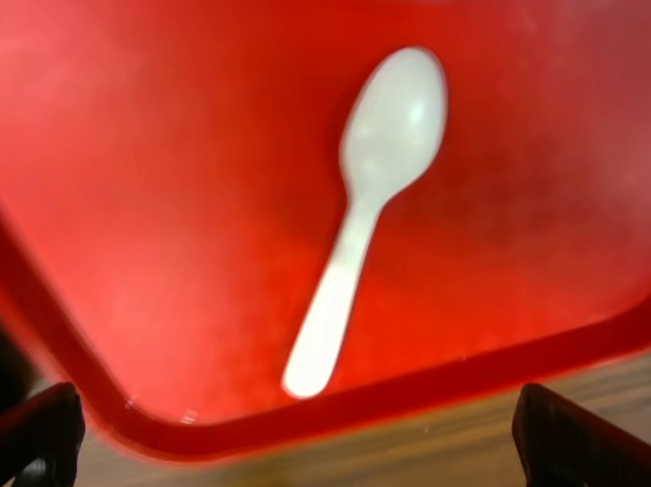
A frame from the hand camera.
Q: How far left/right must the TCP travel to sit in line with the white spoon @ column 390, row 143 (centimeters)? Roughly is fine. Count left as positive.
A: -3
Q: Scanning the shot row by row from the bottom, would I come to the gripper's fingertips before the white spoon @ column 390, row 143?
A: yes
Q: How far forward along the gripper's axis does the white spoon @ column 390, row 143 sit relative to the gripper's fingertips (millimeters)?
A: 88
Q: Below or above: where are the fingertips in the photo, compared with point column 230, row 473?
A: above
